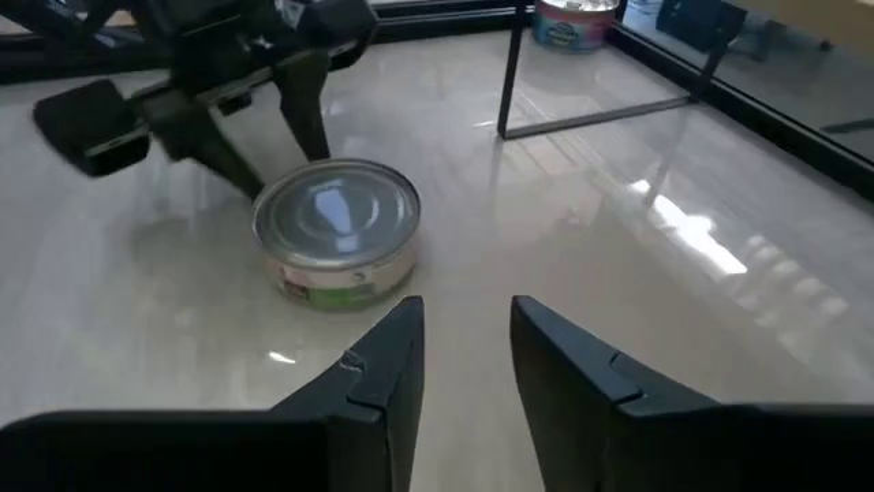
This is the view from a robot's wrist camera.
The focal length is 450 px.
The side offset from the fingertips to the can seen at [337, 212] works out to 6.2 cm to the left.
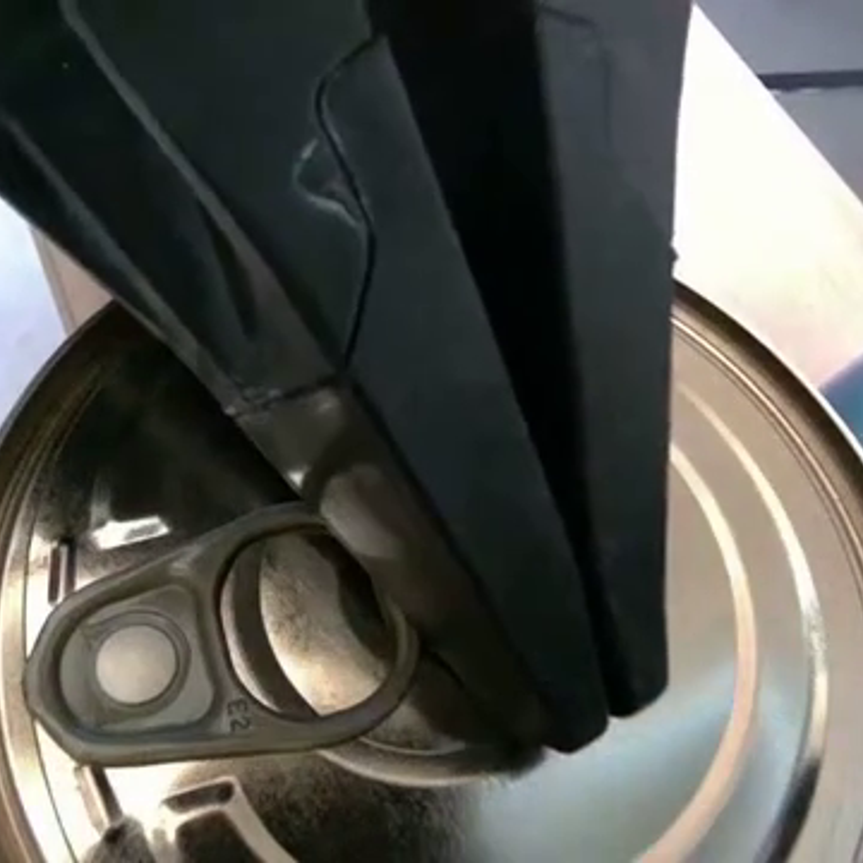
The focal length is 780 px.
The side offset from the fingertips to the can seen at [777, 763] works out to 3.0 cm to the right.
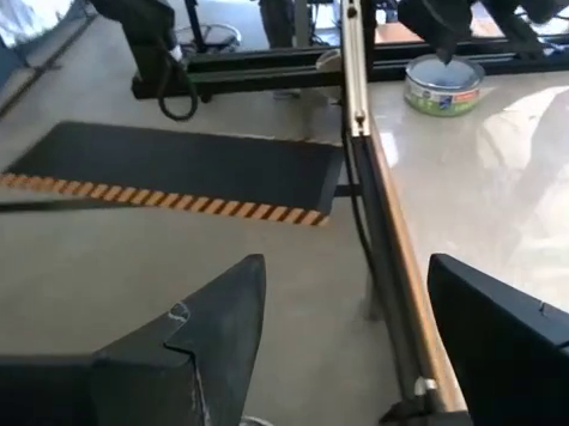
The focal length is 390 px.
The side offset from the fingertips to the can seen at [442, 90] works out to 12.5 cm to the right.
